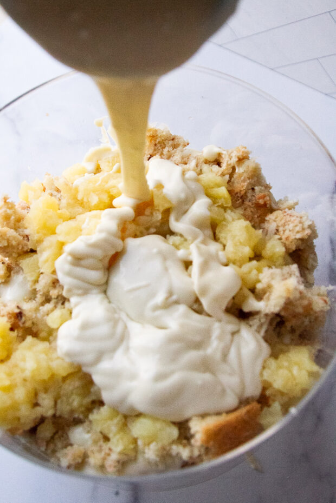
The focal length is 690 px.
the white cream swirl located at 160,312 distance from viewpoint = 16 in
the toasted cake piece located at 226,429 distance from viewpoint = 14 in
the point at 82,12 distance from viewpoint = 12 in
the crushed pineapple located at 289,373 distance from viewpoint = 15 in
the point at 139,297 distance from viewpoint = 16 in
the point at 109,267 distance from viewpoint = 16 in
